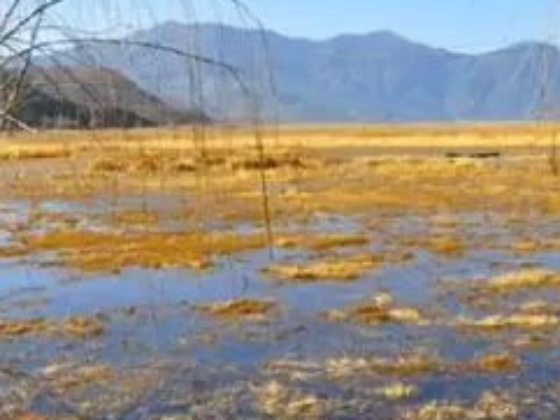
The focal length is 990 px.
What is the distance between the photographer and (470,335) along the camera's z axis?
15.2 m

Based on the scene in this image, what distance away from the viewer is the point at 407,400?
38.5ft

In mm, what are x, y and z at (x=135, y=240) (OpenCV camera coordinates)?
(-4124, 872, 28882)

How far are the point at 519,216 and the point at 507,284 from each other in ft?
44.1

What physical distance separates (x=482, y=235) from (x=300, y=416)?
698 inches

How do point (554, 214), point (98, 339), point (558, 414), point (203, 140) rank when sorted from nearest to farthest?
point (203, 140) → point (558, 414) → point (98, 339) → point (554, 214)

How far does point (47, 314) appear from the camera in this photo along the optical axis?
59.9ft

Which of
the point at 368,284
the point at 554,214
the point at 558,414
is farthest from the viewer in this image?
the point at 554,214

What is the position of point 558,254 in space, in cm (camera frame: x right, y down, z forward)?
(687, 109, 2416)

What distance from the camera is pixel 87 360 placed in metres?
14.5

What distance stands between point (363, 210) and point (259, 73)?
31024 millimetres

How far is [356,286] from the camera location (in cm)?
2016

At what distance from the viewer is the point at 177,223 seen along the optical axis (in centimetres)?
3481

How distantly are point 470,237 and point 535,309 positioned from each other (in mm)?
10719

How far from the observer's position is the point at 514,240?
26920mm

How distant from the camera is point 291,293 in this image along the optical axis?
770 inches

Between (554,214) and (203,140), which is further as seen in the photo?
(554,214)

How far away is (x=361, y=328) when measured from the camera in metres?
16.0

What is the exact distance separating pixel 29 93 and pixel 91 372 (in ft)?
25.4

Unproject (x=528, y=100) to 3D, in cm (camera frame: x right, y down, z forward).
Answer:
(92, -40, 364)

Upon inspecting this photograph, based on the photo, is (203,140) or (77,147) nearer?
(203,140)

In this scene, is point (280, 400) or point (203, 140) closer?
point (203, 140)

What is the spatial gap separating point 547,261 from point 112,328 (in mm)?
10983
